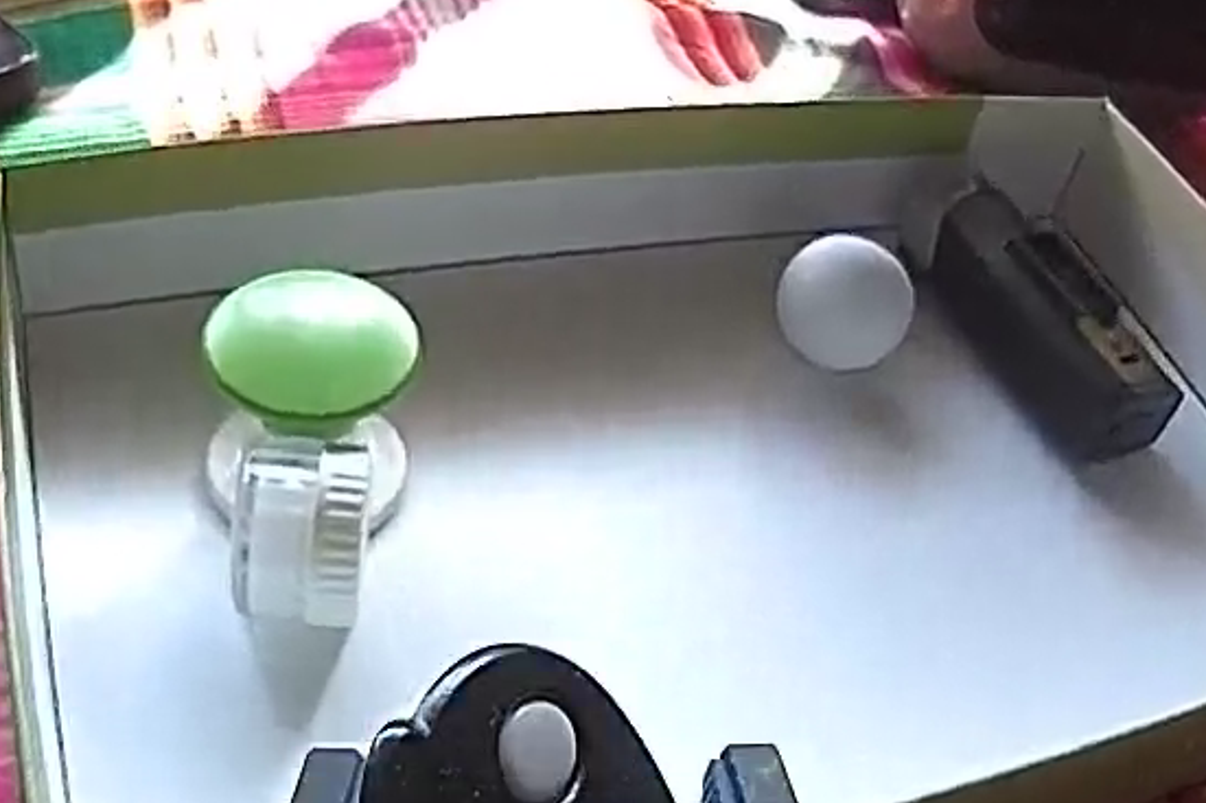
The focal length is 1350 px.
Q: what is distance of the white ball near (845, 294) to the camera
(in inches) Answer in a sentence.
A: In camera coordinates, the white ball near (845, 294) has a depth of 9.7 inches.
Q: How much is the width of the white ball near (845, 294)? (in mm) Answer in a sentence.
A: The width across the white ball near (845, 294) works out to 26 millimeters.
